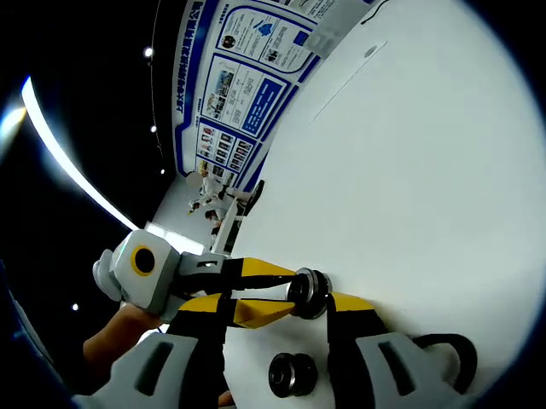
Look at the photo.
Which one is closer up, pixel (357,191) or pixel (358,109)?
Pixel (357,191) is closer.

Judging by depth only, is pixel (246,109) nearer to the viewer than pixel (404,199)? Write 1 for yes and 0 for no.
0

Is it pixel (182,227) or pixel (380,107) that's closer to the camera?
Pixel (380,107).

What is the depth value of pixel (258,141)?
It's roughly 107.7 in from the lens.

